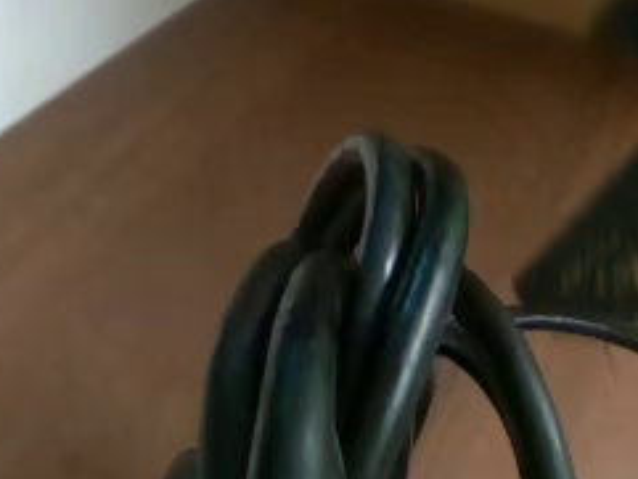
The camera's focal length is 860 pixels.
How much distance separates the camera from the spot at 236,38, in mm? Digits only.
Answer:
829
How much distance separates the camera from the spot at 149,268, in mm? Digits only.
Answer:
592
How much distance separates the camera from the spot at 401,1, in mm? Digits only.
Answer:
907
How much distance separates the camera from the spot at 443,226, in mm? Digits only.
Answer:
98
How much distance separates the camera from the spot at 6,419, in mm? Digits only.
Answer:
496
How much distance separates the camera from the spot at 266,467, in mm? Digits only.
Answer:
77
